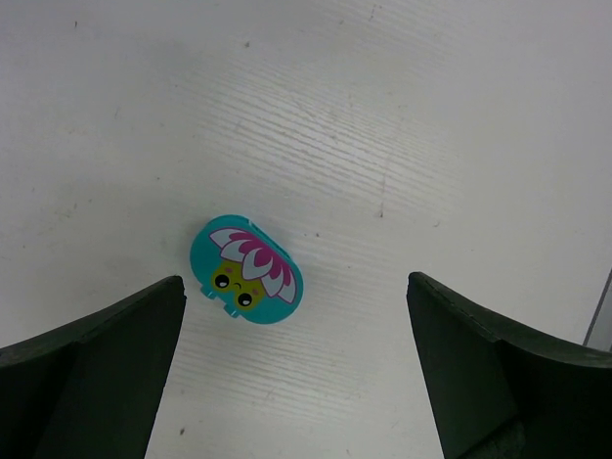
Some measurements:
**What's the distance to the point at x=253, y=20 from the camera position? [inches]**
8.3 in

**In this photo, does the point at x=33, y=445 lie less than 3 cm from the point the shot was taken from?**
No

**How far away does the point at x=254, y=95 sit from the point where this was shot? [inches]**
8.5 in

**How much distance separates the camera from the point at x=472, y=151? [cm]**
24.1 cm

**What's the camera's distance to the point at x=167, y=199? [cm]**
21.5 cm

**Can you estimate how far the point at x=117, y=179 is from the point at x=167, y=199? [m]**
0.028 m

